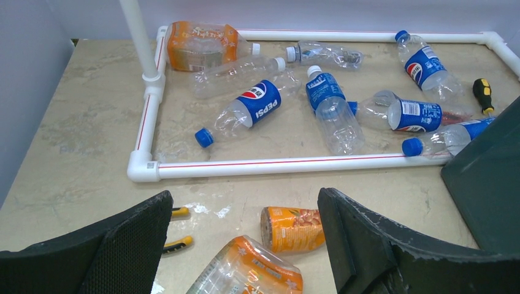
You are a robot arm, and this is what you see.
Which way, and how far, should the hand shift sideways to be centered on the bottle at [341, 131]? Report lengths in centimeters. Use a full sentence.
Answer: The left/right displacement of the bottle at [341, 131] relative to the tool tip is 14.7 centimeters to the right.
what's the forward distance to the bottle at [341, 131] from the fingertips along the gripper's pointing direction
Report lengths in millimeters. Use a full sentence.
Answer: Counting only the direction the gripper points, the bottle at [341, 131] is ahead of the jaw tips by 255 millimeters.
